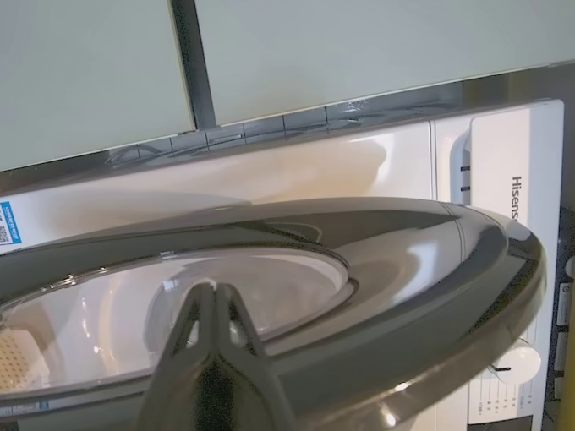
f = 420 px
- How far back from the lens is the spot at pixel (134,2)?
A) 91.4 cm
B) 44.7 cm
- B
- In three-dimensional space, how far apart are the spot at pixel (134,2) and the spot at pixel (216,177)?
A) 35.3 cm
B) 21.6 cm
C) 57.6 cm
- B
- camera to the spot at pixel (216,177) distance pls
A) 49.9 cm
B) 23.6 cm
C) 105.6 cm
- A
